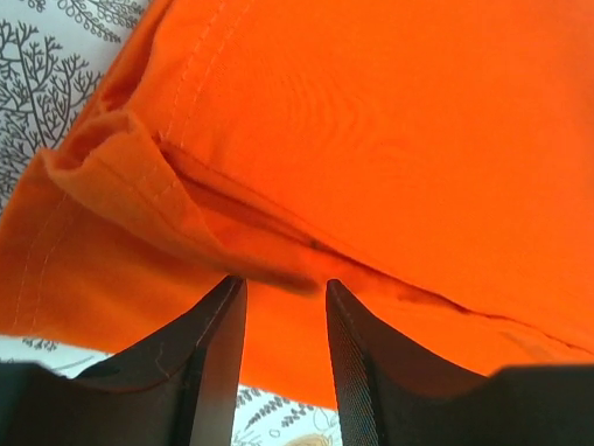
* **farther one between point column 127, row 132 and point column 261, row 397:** Point column 261, row 397
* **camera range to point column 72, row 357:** 7 inches
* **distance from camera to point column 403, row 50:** 6 inches
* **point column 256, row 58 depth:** 5 inches
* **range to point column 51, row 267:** 5 inches
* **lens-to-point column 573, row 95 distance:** 7 inches
